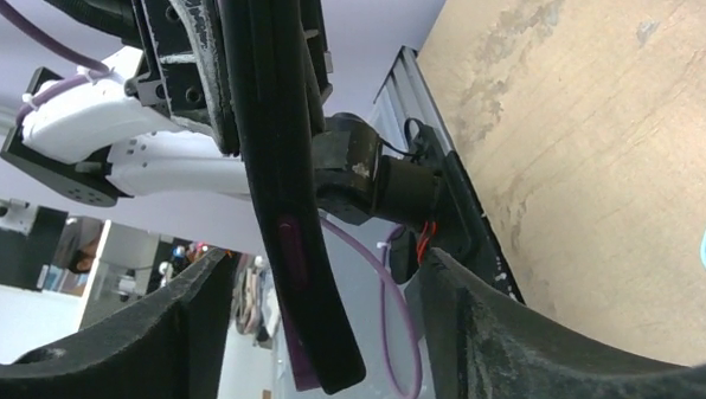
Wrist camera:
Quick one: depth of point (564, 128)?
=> 38.0 cm.
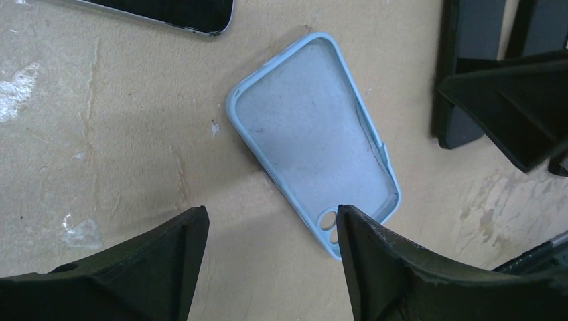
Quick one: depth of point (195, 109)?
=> 15.1 cm.
